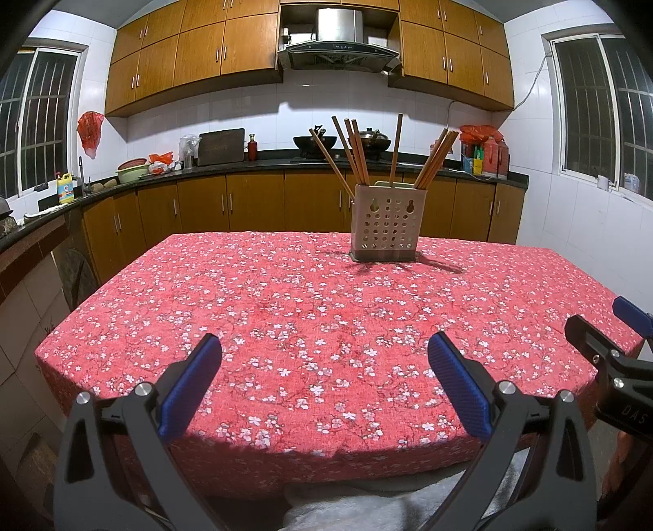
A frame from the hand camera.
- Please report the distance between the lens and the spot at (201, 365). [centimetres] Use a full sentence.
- Relative to the camera, the spot at (201, 365) sits at a depth of 8.7 cm.
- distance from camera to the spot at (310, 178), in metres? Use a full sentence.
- Looking through the camera, the spot at (310, 178) is about 1.461 m away.
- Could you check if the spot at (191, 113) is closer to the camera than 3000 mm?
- yes
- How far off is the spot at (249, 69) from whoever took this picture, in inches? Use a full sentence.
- Along the camera's viewing axis, the spot at (249, 69) is 50.1 in out.
